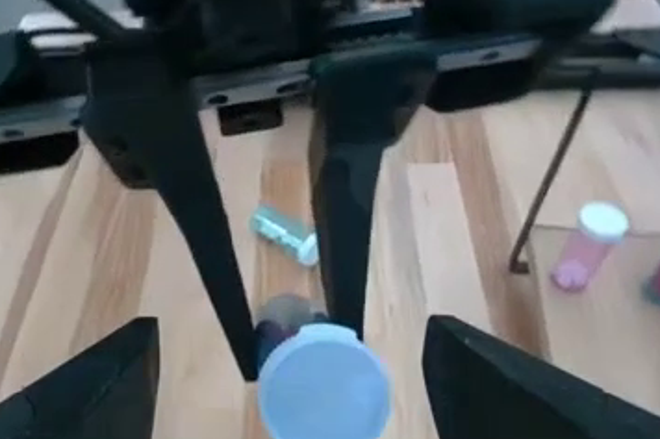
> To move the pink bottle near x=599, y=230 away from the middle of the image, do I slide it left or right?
right
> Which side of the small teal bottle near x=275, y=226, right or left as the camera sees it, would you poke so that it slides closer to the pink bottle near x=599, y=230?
left
